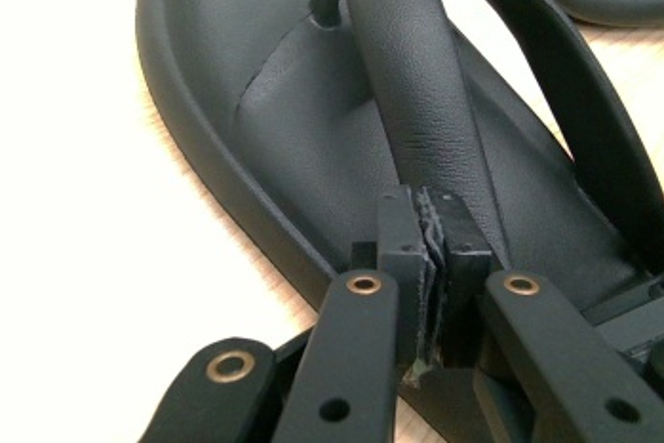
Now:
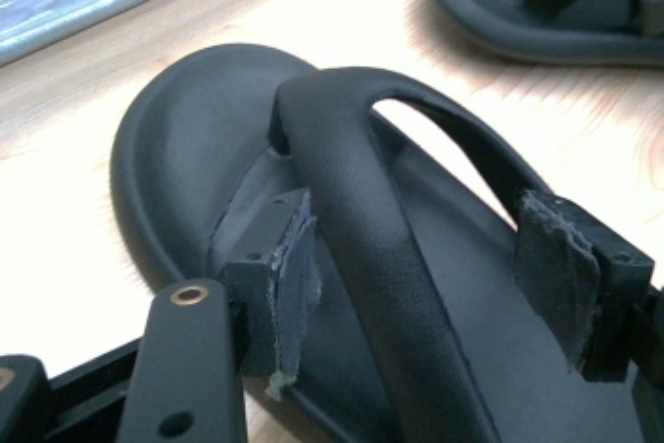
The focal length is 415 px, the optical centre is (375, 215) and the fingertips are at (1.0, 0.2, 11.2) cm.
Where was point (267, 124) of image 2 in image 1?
out of view
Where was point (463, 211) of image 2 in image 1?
[511, 119]
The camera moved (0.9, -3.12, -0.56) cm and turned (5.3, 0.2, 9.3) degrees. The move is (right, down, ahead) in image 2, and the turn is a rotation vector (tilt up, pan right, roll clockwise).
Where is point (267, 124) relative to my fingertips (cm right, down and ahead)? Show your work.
In image 1: out of view, so can't triangulate
Estimated depth ~ 17.1 cm
Right of the camera = (x - centre x) * depth / focal length = (267 - 375) * 17.1 / 415 = -4.5 cm
Down from the camera = (y - centre y) * depth / focal length = (124 - 215) * 17.1 / 415 = -3.7 cm
From the fingertips = (right, down, depth) - fingertips = (-4.5, -3.7, 17.1) - (1.0, 0.2, 11.2) = (-5.5, -3.9, 5.9) cm
Would the fingertips close on that exact spot? no
